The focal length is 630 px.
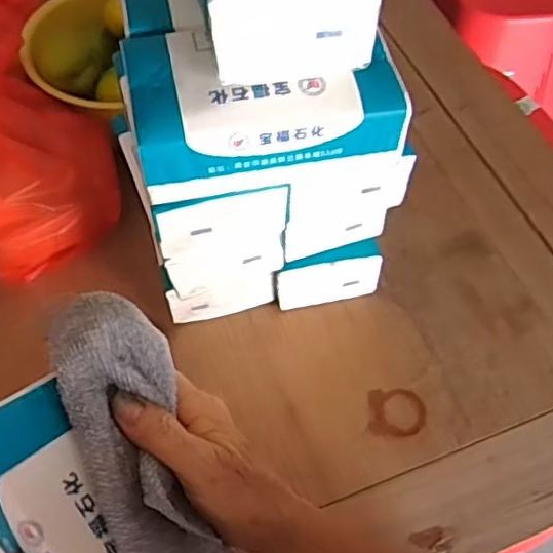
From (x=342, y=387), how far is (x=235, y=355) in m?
0.097

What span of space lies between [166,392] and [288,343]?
214mm

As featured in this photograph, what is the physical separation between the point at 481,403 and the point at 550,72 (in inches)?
38.74

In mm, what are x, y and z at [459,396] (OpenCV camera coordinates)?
(152, 100, 508)

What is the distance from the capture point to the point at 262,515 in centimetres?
31.8

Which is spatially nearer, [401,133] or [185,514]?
[185,514]

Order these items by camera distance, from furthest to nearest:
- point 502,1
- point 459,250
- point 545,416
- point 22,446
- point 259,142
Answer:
point 502,1 → point 459,250 → point 545,416 → point 259,142 → point 22,446

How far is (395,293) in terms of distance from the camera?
0.566m

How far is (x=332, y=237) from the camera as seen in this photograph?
506mm

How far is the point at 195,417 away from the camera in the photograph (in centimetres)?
33.5

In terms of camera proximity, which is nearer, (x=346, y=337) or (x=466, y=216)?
(x=346, y=337)

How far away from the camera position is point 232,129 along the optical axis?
0.361 meters

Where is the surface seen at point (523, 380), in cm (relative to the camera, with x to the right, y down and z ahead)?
(21.0, 8.8, 51.7)

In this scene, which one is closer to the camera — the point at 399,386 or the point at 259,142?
the point at 259,142

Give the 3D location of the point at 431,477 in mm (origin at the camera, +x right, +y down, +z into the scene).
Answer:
(121, 157, 473)

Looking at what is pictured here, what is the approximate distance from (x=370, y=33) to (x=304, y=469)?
0.308 metres

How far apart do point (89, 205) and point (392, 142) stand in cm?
29.5

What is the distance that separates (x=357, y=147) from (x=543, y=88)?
1066 mm

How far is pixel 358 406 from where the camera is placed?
503 millimetres

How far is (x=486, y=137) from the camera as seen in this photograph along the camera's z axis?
2.189 ft

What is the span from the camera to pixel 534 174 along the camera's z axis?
640 mm

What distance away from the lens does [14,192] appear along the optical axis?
1.710 ft

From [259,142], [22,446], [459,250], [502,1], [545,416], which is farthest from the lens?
[502,1]
